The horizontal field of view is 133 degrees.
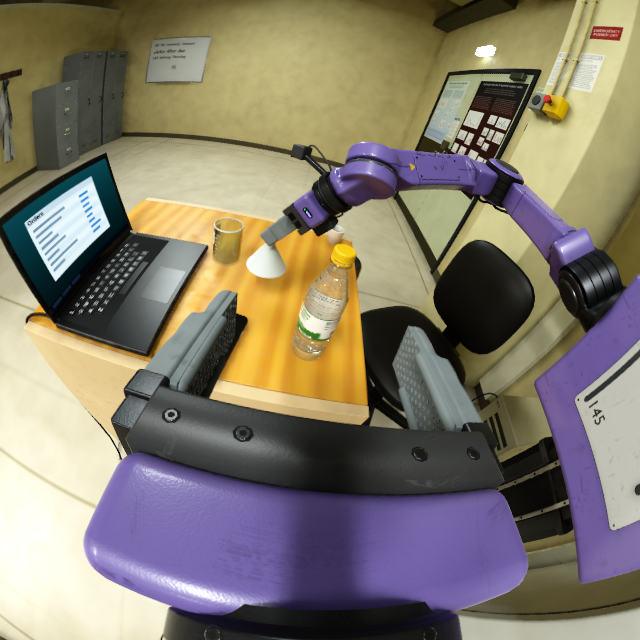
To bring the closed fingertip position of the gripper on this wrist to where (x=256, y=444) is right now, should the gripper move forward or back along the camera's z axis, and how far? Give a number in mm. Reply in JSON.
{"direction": "back", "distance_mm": 98}

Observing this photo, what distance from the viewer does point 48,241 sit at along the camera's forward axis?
1.025ft

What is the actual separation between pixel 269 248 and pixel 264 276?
0.053 meters

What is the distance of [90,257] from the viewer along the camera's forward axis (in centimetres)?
43.2

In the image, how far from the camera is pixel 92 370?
1.300 feet

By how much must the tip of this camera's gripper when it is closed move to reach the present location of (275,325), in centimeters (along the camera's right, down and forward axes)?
(-8.5, 0.4, 36.9)

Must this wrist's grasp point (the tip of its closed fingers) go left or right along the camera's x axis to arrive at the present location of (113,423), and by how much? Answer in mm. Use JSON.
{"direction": "left", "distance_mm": 57}

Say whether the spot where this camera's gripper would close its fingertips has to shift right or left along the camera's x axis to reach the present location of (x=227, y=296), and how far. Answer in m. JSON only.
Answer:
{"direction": "left", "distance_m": 0.047}

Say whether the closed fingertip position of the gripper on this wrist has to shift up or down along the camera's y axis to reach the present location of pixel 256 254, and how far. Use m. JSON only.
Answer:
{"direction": "up", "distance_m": 0.129}

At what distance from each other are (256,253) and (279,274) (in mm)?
60

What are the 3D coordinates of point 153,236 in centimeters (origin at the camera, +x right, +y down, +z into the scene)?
(-41.3, -20.7, 58.0)

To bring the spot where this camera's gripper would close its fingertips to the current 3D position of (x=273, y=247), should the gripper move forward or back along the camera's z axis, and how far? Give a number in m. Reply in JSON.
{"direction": "forward", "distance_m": 0.338}

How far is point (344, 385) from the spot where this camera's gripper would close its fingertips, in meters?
0.340

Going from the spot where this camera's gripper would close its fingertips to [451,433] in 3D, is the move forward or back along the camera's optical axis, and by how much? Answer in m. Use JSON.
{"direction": "back", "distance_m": 0.085}

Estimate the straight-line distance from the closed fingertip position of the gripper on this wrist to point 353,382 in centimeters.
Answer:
35.0

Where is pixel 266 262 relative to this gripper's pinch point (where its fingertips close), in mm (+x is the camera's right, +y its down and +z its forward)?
(-98, -112, 341)

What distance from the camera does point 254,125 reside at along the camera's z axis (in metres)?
3.827

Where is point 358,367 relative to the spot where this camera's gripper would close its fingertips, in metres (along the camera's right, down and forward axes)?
(0.072, 0.083, 0.355)

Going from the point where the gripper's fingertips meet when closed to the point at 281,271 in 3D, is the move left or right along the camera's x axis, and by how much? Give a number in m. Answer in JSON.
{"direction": "left", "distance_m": 0.073}

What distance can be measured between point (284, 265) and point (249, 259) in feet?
0.228
